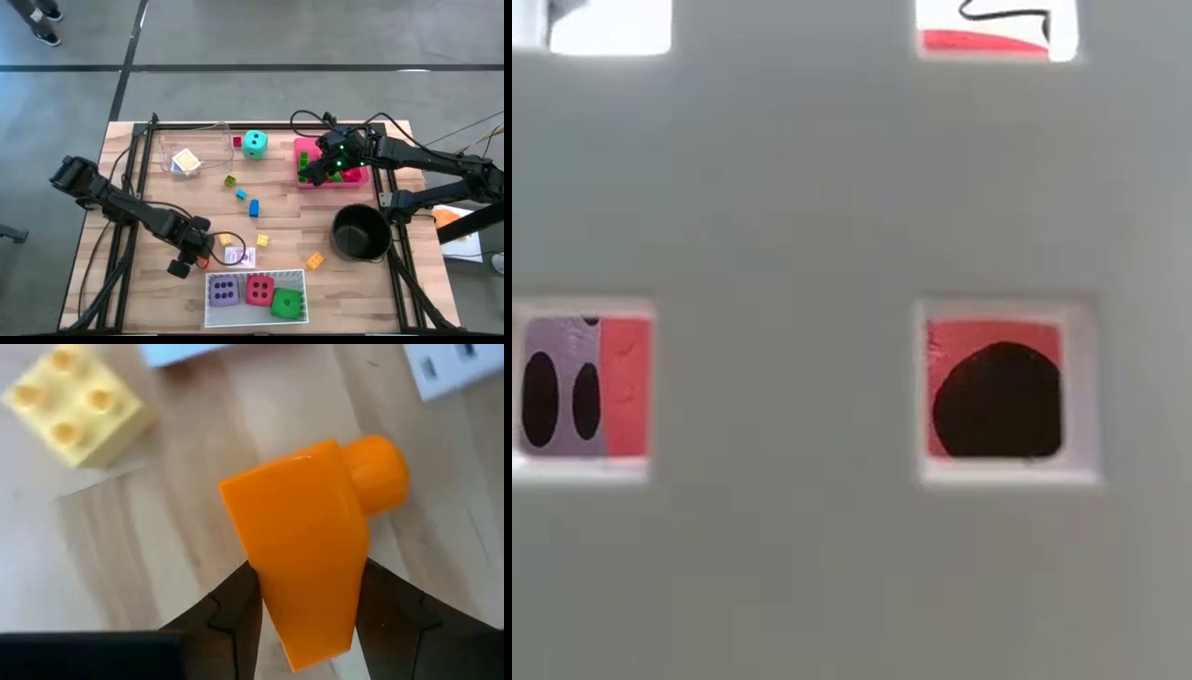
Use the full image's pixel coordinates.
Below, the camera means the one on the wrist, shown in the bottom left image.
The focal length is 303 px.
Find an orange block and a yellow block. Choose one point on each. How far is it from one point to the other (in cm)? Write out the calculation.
Orange block: at (307, 546), depth: about 9.1 cm
Yellow block: at (76, 405), depth: about 9.7 cm
Gap across the image: about 8.7 cm
Depth gap = 9.7 - 9.1 = 0.6 cm
Straight-line distance = sqrt(gap across the image^2 + depth gap^2) = sqrt(8.7^2 + 0.6^2) = 8.7 cm
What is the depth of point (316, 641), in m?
0.103
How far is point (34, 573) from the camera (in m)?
0.123
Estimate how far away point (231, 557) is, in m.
0.128
